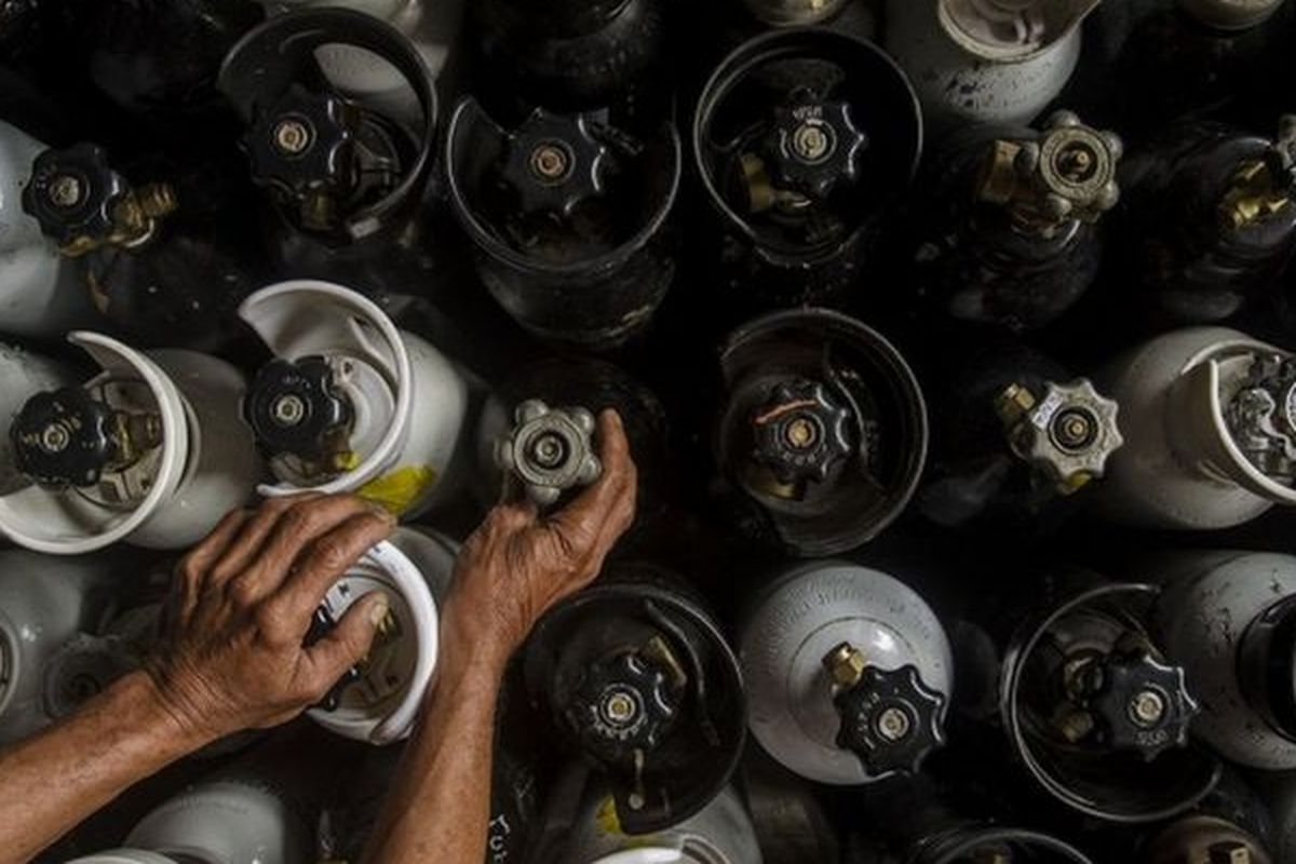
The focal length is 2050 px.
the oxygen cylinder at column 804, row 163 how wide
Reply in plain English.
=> I'd say 0.14 metres.
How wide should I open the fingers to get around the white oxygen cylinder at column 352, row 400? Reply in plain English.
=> roughly 0.14 metres
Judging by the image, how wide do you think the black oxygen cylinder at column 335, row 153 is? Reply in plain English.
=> Best guess: 0.13 metres.
